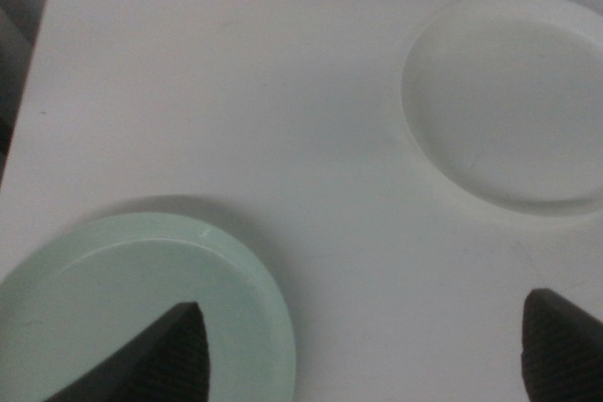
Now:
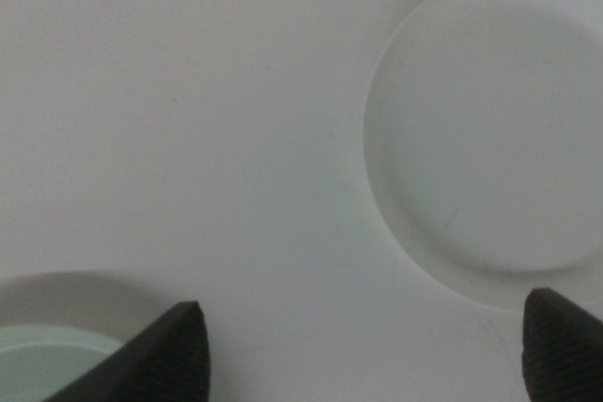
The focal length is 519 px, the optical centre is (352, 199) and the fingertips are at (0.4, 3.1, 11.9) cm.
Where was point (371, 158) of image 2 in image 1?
[408, 120]
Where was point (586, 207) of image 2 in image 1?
[585, 155]
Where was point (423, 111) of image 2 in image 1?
[446, 89]
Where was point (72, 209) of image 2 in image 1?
[186, 153]
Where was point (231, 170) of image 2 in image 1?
[303, 128]
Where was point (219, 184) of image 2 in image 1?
[295, 137]
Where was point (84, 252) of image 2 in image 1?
[193, 181]
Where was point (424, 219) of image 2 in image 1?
[453, 163]
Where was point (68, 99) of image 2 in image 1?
[190, 82]
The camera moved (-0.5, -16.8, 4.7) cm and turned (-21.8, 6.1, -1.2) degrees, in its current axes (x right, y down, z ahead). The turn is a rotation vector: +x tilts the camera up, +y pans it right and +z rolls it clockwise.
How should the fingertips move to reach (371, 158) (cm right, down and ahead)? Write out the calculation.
Match in image 1: (408, 120)
Lens distortion: small
With the camera's turn undone = (408, 120) rotated by (21.8, -6.1, 1.2) degrees = (360, -104)
Disparity in y = -104 - 158 = -262 px
Pixels from centre = -104 - 199 = -303 px
Depth = (focal length × move down - pixels from centre × move ahead) / disparity = (519 × (-16.8) - (-303) × 4.7) / (-262) = (-8719.2 - (-1424.1)) / (-262) = -7295.1 / (-262) = 27.8 cm
Right of the camera = (x - centre x) × depth / focal length = (371 - 352) × 27.8 / 519 = 1.0 cm
Down from the camera = (y - centre y) × depth / focal length = (158 - 199) × 27.8 / 519 = -2.2 cm
From the fingertips = (right, down, depth) - fingertips = (1.0, -2.2, 27.8) - (0.4, 3.1, 11.9) = (0.6, -5.3, 15.9) cm
Is that point where the fingertips would close? no
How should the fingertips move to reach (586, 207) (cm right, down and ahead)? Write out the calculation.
Match in image 1: (585, 155)
Lens distortion: small
With the camera's turn undone = (585, 155) rotated by (21.8, -6.1, 1.2) degrees = (545, -50)
Disparity in y = -50 - 207 = -257 px
Pixels from centre = -50 - 199 = -249 px
Depth = (focal length × move down - pixels from centre × move ahead) / disparity = (519 × (-16.8) - (-249) × 4.7) / (-257) = (-8719.2 - (-1170.3)) / (-257) = -7548.9 / (-257) = 29.4 cm
Right of the camera = (x - centre x) × depth / focal length = (586 - 352) × 29.4 / 519 = 13.3 cm
Down from the camera = (y - centre y) × depth / focal length = (207 - 199) × 29.4 / 519 = 0.5 cm
From the fingertips = (right, down, depth) - fingertips = (13.3, 0.5, 29.4) - (0.4, 3.1, 11.9) = (12.9, -2.6, 17.5) cm
Is that point where the fingertips would close? no
